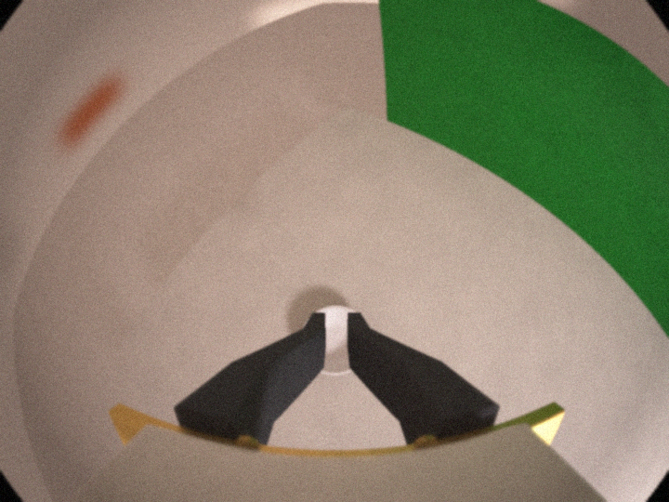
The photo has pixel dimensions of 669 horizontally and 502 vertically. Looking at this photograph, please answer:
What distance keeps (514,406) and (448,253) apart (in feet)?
0.72

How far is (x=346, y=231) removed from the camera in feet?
1.10

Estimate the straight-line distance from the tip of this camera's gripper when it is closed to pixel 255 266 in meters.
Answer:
0.23

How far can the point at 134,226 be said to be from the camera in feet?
4.41

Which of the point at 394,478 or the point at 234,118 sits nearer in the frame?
the point at 394,478

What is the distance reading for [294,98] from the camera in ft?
5.10

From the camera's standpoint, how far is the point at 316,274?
0.32 metres

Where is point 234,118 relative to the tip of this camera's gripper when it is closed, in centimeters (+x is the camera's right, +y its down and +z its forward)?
(-75.8, -105.0, 145.4)

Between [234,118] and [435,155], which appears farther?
[234,118]

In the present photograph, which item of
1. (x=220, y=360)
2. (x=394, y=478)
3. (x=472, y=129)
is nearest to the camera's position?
(x=394, y=478)

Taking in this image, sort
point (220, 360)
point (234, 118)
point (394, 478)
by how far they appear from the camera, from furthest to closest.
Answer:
point (234, 118) → point (220, 360) → point (394, 478)

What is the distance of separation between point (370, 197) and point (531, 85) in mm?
373

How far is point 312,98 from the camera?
151.0cm

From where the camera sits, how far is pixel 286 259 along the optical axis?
332 millimetres

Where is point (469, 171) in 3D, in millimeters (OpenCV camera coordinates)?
(215, -126, 342)

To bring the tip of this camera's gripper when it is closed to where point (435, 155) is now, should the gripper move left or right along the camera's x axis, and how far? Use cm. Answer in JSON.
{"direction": "right", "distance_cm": 16.4}

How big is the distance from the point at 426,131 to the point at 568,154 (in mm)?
358

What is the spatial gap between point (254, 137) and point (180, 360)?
4.824 ft

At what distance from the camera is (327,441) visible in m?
0.23

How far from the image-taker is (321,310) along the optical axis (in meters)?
0.27

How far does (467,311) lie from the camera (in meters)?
0.26

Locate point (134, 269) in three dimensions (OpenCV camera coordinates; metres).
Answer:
(-1.235, 0.112, 1.182)

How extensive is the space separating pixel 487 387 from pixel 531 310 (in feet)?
0.37

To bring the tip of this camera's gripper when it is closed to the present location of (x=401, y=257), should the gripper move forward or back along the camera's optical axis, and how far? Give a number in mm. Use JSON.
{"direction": "forward", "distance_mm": 164}

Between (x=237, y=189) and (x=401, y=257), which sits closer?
(x=401, y=257)

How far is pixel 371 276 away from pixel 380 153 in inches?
8.26

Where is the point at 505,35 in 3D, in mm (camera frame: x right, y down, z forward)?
(284, -357, 228)
